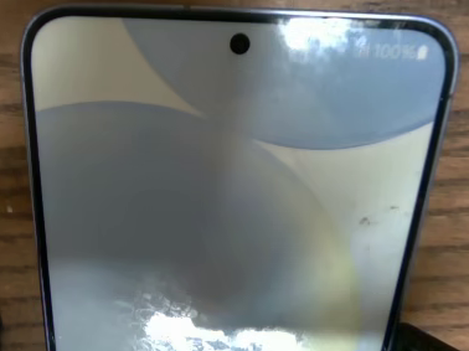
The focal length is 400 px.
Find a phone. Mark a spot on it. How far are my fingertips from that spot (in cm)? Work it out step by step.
Where the fingertips would meet: at (188, 339), depth ~ 9.5 cm
Phone: at (236, 127), depth ~ 7.2 cm
Forward = object depth - fingertip depth = 7.2 - 9.5 = -2.3 cm
Right of the fingertips ~ 0.9 cm
Down from the fingertips ~ -4.6 cm
Total distance = sqrt(forward**2 + right**2 + down**2) = sqrt((-2.3)**2 + 0.9**2 + (-4.6)**2) = 5.2 cm
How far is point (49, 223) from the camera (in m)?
0.08
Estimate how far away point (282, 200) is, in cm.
7.7
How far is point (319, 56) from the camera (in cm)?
6.8
